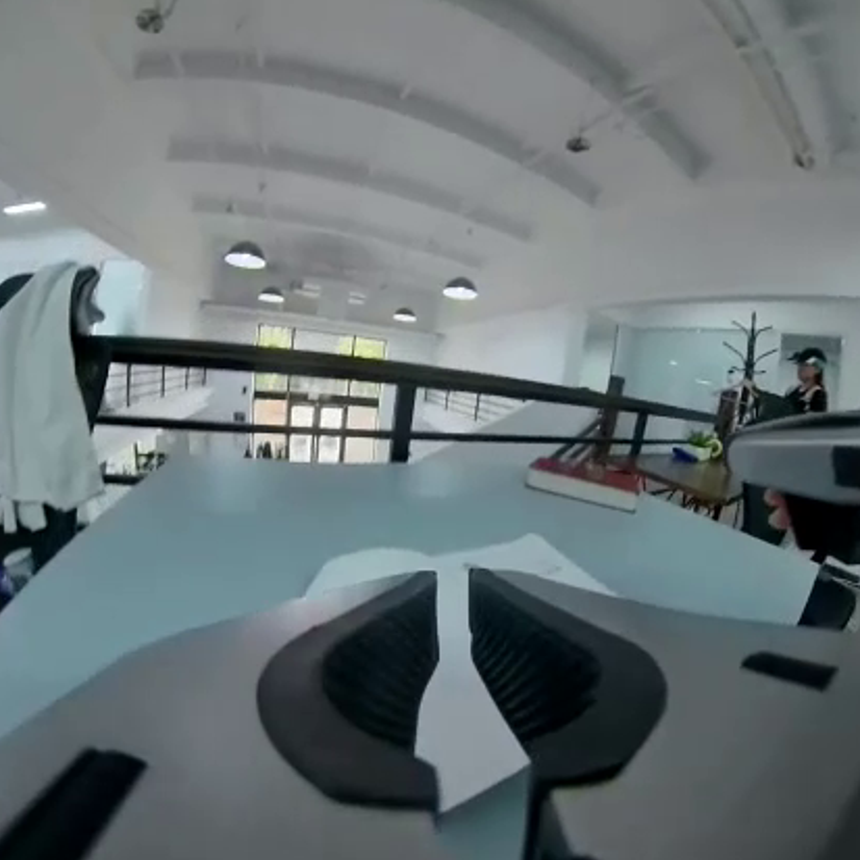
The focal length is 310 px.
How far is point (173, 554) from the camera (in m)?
0.307
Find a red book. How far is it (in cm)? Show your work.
Location: (592, 484)
Edges: (530, 468), (640, 494)
Size in pixels = √((640 - 530)² + (494 - 468)²) = 113 px
Real size ≈ 28.3 cm
Distance from the camera = focal length · real size / size in pixels = 310 · 28.3 / 113 = 77.6 cm
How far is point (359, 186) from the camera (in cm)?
353.0
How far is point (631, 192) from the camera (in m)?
3.181
